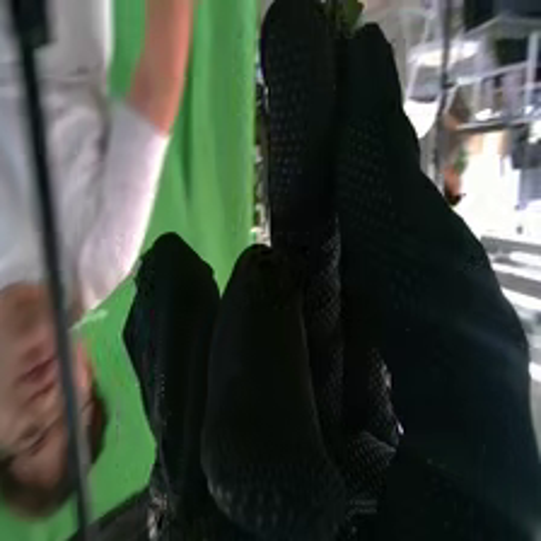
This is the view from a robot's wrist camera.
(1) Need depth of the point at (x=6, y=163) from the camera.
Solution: 48.5 cm
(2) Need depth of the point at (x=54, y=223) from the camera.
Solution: 26.7 cm
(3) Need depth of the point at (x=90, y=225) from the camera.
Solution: 61.6 cm
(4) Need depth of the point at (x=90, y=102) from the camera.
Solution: 59.4 cm
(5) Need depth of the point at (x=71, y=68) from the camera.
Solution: 57.1 cm
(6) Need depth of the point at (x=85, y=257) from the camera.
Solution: 62.2 cm
